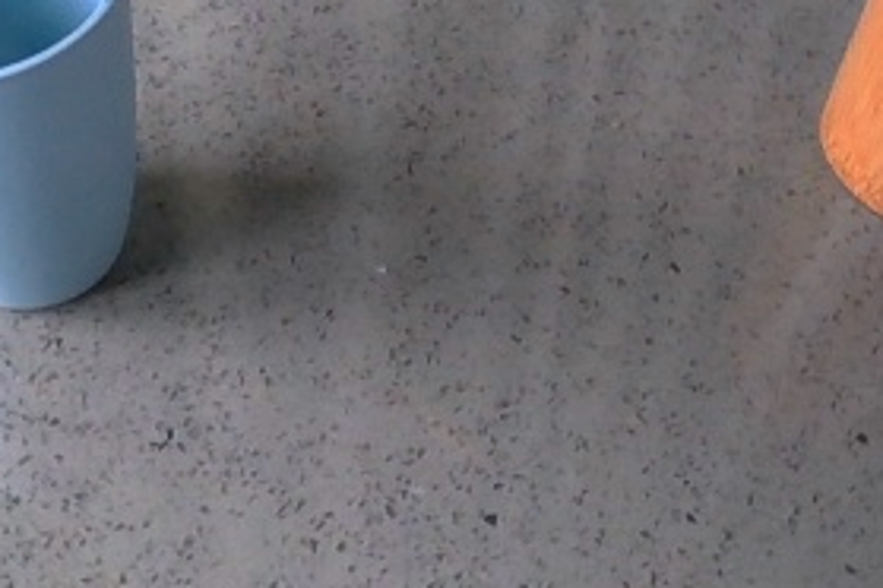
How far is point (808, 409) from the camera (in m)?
0.35
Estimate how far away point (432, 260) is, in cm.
37.9
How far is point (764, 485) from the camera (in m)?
0.33
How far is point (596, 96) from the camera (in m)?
0.43
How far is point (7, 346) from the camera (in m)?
0.36
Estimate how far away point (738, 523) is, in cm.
32.7
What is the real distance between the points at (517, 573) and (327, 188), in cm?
13.7
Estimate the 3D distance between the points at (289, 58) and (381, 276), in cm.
9.8
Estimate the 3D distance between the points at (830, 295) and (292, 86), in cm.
18.6
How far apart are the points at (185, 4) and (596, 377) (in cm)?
20.5
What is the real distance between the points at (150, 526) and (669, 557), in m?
0.14
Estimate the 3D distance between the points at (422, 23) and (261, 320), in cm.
14.0
